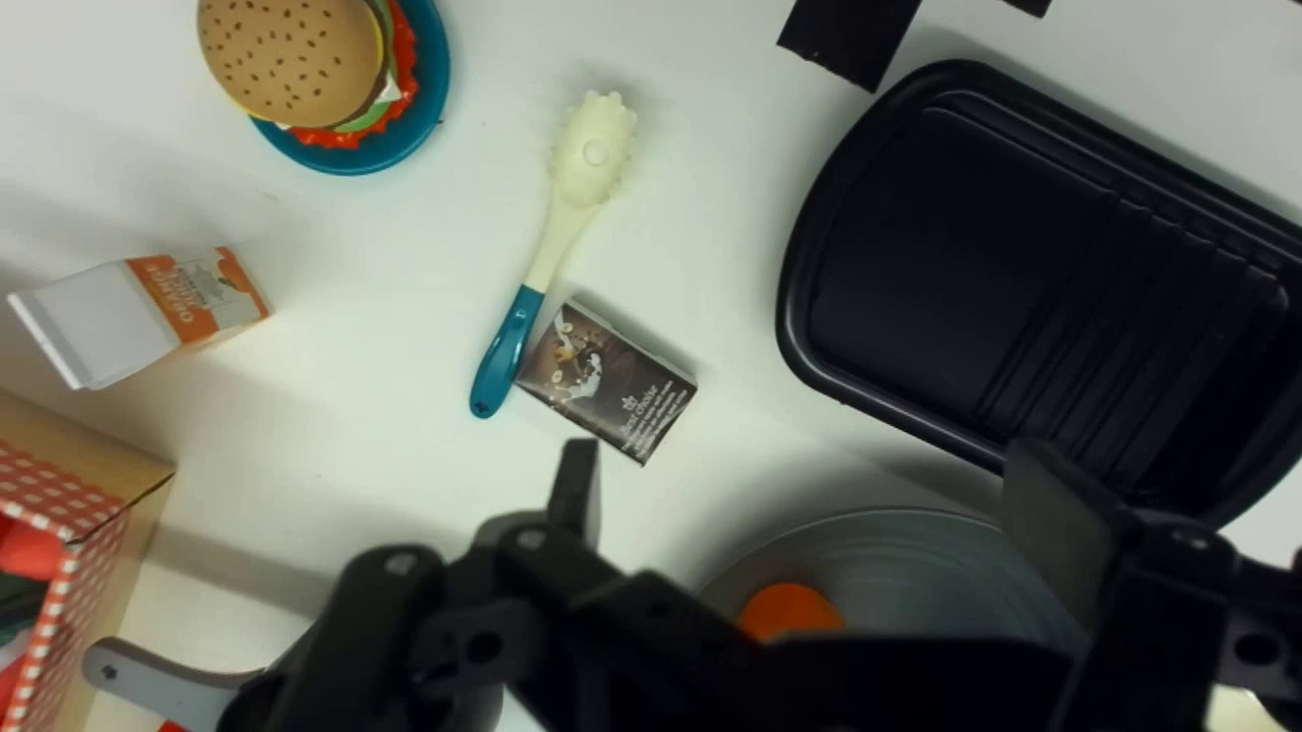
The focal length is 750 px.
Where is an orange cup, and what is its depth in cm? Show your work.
Location: (789, 609)
Endpoints: (737, 617), (830, 603)
Size in the image = √((830 - 737)² + (617 - 603)²) = 94 px
Physical size ≈ 4.7 cm
Depth = focal length × physical size / size in the image = 750 × 4.7 / 94 = 37.5 cm
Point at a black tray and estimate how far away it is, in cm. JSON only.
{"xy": [997, 253], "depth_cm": 34.1}
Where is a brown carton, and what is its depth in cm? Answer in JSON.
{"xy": [609, 380], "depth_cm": 34.9}
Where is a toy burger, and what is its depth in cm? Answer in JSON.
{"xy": [296, 61], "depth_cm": 27.2}
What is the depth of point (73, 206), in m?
0.353
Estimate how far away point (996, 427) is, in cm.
36.2
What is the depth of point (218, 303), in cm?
31.9
